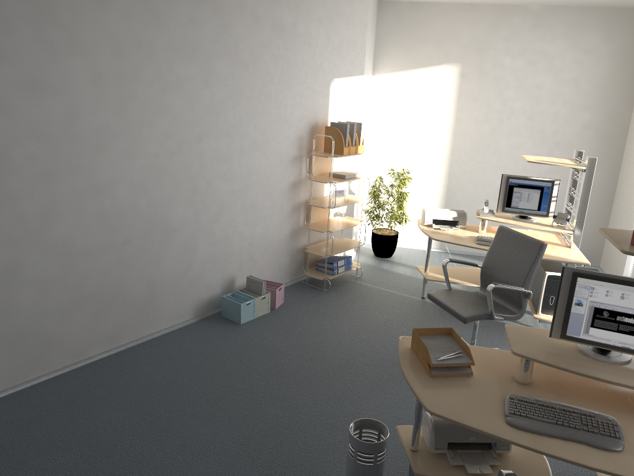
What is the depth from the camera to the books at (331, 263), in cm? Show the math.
Edge pixels: (315, 265), (351, 258)
Physical size across the line of sight ≈ 39.4 cm
Size in the image = √((351 − 315)² + (265 − 258)²) = 37 px
Focal length ≈ 550 px
Depth = focal length × physical size ÷ size in the image = 550 × 39.4 ÷ 37 = 585.7 cm
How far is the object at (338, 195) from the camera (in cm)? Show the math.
Edge pixels: (335, 184), (335, 204)
Physical size across the line of sight ≈ 20.0 cm
Size in the image = 204 − 184 = 20 px
Depth = focal length × physical size ÷ size in the image = 550 × 20.0 ÷ 20 = 550.0 cm
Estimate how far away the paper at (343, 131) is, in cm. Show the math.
Edge pixels: (331, 122), (348, 146)
Physical size across the line of sight ≈ 29.6 cm
Size in the image = √((348 − 331)² + (146 − 122)²) = 29 px
Depth = focal length × physical size ÷ size in the image = 550 × 29.6 ÷ 29 = 561.4 cm
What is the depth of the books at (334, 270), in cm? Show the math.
Edge pixels: (315, 268), (352, 266)
Physical size across the line of sight ≈ 39.8 cm
Size in the image = √((352 − 315)² + (268 − 266)²) = 37 px
Depth = focal length × physical size ÷ size in the image = 550 × 39.8 ÷ 37 = 591.6 cm
